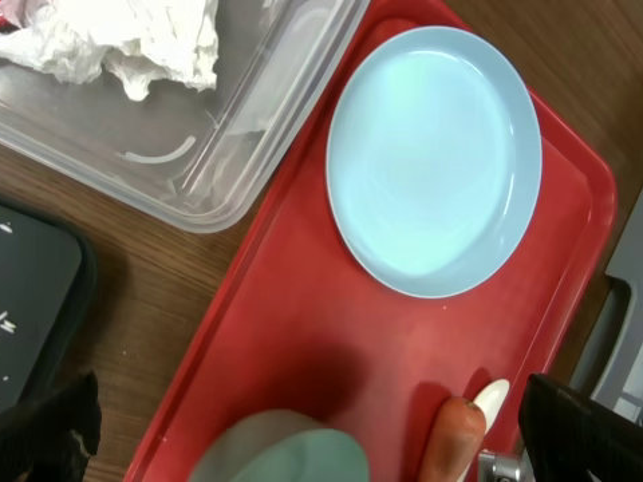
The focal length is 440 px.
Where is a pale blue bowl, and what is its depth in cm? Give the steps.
Position in the image: (436, 141)
Endpoints: (434, 27), (434, 297)
Apparent size = 297 − 27 = 270 px
True size ≈ 18.8 cm
Depth = focal length × true size / apparent size = 440 × 18.8 / 270 = 30.6 cm
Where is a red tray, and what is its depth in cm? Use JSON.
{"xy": [319, 346], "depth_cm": 30.2}
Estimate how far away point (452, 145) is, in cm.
32.3
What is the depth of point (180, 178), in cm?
24.8
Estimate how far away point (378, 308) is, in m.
0.32
